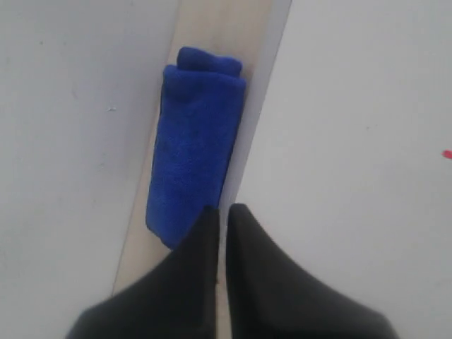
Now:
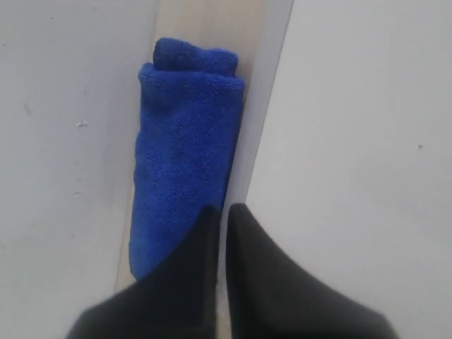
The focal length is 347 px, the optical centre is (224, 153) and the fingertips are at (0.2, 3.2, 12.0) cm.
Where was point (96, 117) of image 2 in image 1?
[123, 104]
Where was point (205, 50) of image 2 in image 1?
[217, 57]
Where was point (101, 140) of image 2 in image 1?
[124, 123]
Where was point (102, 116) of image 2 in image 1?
[126, 104]
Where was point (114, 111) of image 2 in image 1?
[136, 101]
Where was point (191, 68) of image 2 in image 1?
[207, 69]
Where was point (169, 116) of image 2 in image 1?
[187, 105]
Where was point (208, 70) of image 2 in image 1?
[220, 72]
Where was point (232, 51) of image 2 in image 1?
[238, 59]
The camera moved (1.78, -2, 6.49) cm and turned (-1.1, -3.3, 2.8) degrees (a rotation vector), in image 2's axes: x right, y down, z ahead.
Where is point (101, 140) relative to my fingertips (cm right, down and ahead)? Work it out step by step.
Match in image 1: (124, 123)
Lens distortion: small
Corrected for the turn = (124, 123) rotated by (1.1, 3.3, -2.8) degrees = (144, 121)
Parallax in x = 144 − 101 = 43 px
Pixels from centre = 144 − 224 = -80 px
Depth = (focal length × move right − pixels from centre × move ahead) / parallax = (347 × 1.78 − (-80) × 6.49) / 43 = (617.66 − (-519.2)) / 43 = 1136.86 / 43 = 26.4 cm
Right of the camera = (x − centre x) × depth / focal length = (101 − 224) × 26.4 / 347 = -9.4 cm
Down from the camera = (y − centre y) × depth / focal length = (140 − 153) × 26.4 / 347 = -1.0 cm
Offset = (right, down, depth) − fingertips = (-9.4, -1.0, 26.4) − (0.2, 3.2, 12.0) = (-9.6, -4.2, 14.4) cm
Between the fingers? no
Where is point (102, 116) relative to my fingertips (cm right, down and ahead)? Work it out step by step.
Match in image 1: (126, 104)
Lens distortion: small
Corrected for the turn = (126, 104) rotated by (1.1, 3.3, -2.8) degrees = (145, 102)
Parallax in x = 145 − 102 = 43 px
Pixels from centre = 145 − 224 = -79 px
Depth = (focal length × move right − pixels from centre × move ahead) / parallax = (347 × 1.78 − (-79) × 6.49) / 43 = (617.66 − (-512.71)) / 43 = 1130.37 / 43 = 26.3 cm
Right of the camera = (x − centre x) × depth / focal length = (102 − 224) × 26.3 / 347 = -9.2 cm
Down from the camera = (y − centre y) × depth / focal length = (116 − 153) × 26.3 / 347 = -2.8 cm
Offset = (right, down, depth) − fingertips = (-9.2, -2.8, 26.3) − (0.2, 3.2, 12.0) = (-9.4, -6.0, 14.3) cm
Between the fingers? no
